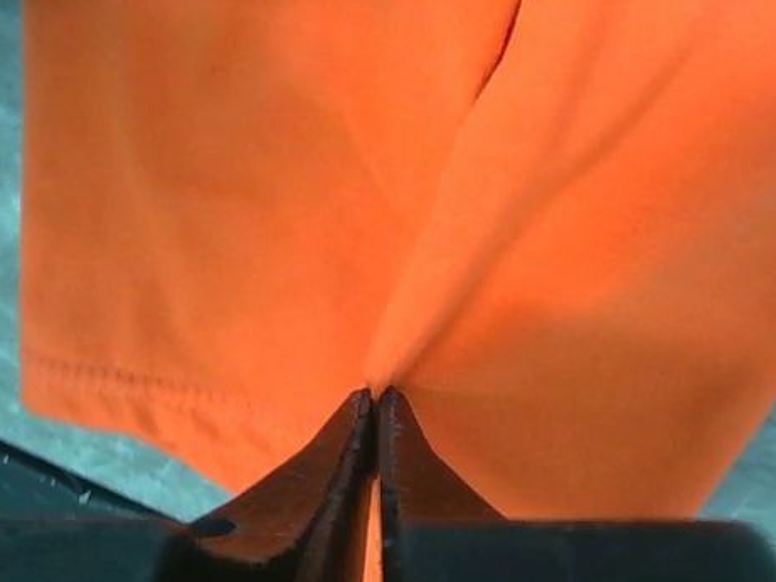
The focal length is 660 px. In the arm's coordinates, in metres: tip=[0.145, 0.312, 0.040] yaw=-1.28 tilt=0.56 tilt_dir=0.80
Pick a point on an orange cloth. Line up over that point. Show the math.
Orange cloth: pixel (583, 217)
Going straight down, the gripper lands at: (404, 371)
Gap right in the image ≈ 0.041 m
Gap up in the image ≈ 0.042 m
Image right, in the arm's axes = (cos(yaw), sin(yaw)) = (cos(-1.28), sin(-1.28)) = (0.287, -0.958)
Image up, in the arm's axes = (-sin(yaw), cos(yaw)) = (0.958, 0.287)
Move = gap right × image right + gap up × image up = 0.041 × (0.287, -0.958) + 0.042 × (0.958, 0.287) = (0.052, -0.027) m
New position = tip + move = (0.145, 0.312) + (0.052, -0.027) = (0.197, 0.285) m
Distance to move = √(0.052² + (-0.027)²) = 0.059 m
Lined up before moving (within 0.02 m)? 0.059 ≥ 0.02, so no
